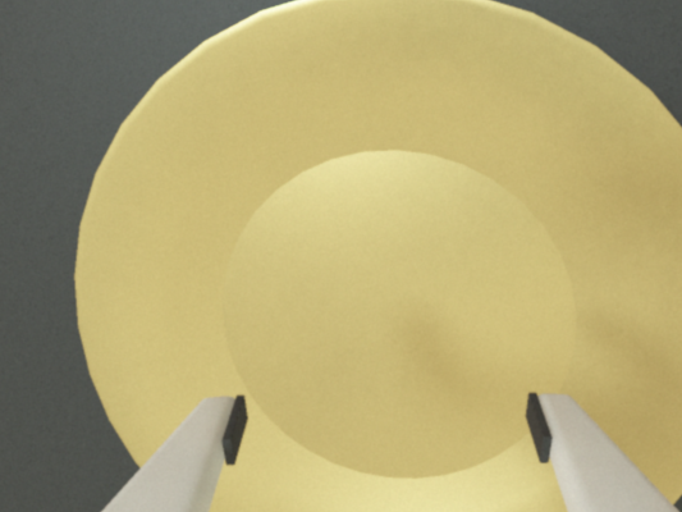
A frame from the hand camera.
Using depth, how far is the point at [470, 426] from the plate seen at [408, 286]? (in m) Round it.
About 0.07m

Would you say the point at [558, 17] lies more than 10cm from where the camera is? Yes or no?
Yes

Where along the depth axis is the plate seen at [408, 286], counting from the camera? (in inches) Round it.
About 10in

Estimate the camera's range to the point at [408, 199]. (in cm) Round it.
About 24cm

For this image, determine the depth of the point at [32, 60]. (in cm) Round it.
About 26cm

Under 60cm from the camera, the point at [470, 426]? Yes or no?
Yes

